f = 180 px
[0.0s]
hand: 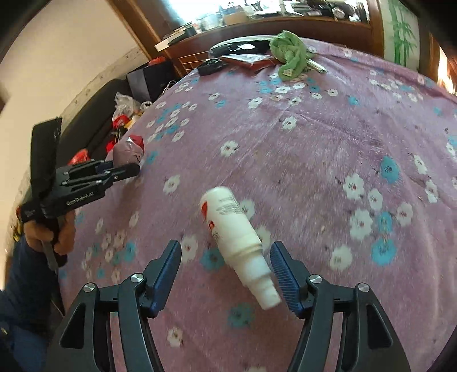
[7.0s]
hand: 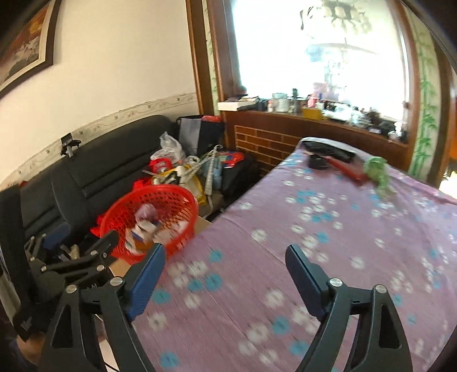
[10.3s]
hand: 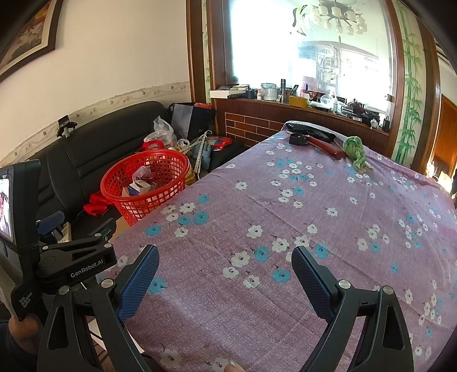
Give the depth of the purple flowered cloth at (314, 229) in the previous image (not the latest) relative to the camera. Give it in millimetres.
288
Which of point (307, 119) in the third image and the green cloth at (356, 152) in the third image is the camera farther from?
point (307, 119) in the third image
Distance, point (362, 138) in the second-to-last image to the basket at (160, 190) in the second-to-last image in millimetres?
858
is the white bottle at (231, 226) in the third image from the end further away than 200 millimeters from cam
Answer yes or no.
no
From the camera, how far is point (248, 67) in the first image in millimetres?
288
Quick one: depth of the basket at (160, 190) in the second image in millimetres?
391
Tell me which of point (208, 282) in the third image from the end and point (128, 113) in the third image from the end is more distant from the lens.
point (128, 113) in the third image from the end
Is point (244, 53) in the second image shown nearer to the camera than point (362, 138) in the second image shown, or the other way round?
point (362, 138) in the second image shown
